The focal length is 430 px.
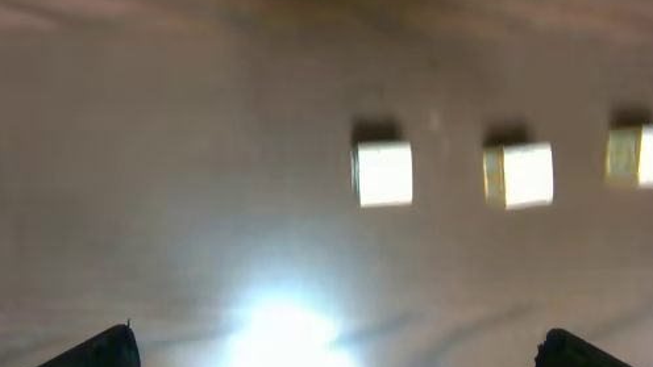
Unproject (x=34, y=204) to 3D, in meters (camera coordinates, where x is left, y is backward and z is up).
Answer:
(0.171, -0.253, -0.013)

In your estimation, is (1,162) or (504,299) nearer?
(1,162)

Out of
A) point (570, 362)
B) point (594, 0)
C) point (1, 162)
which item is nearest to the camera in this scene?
point (570, 362)

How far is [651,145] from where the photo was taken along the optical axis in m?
0.253

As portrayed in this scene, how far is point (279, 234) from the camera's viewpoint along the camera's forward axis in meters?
0.267

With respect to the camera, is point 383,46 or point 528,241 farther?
point 528,241

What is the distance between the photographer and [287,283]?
27.1 cm

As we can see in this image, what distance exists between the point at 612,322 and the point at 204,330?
11.18 inches

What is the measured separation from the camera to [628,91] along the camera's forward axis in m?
0.279

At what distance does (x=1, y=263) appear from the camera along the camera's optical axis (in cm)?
25.5

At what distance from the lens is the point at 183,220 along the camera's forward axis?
0.262 metres

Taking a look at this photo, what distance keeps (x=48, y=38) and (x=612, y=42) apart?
0.345m

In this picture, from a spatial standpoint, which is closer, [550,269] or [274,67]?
[274,67]

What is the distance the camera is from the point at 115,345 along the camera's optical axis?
0.086 meters

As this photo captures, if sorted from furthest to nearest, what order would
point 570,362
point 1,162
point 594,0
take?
point 594,0, point 1,162, point 570,362

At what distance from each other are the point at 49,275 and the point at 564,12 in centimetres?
35.9

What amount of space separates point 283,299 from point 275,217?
53 millimetres

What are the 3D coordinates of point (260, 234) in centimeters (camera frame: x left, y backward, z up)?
(4.1, -26.6, -3.2)

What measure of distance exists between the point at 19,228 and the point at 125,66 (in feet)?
0.376

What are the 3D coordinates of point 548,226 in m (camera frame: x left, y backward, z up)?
(-0.150, -0.283, -0.029)

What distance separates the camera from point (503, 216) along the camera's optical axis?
0.916 ft

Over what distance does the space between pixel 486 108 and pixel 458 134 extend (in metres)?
0.024

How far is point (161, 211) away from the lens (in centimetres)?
26.0
